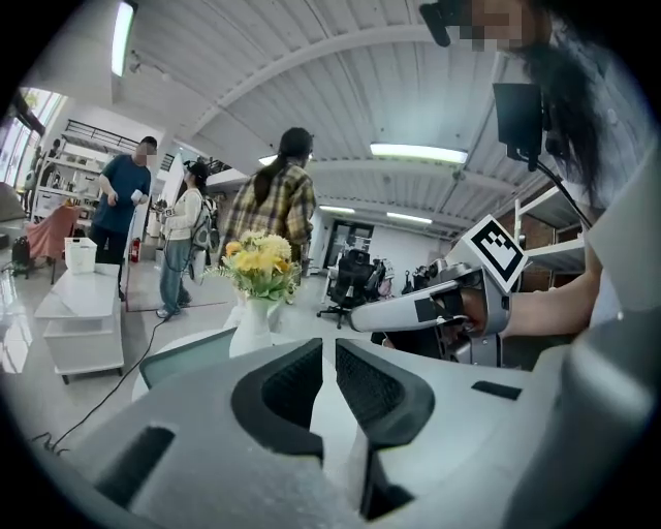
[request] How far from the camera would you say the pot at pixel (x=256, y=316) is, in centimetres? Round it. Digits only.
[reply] 30
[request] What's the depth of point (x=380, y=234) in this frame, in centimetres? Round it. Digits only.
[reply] 481
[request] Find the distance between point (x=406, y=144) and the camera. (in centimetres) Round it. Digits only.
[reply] 150
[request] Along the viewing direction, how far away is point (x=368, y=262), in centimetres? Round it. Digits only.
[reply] 235
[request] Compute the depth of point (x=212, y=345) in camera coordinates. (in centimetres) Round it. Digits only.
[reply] 35
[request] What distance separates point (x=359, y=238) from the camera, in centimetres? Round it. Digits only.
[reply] 483
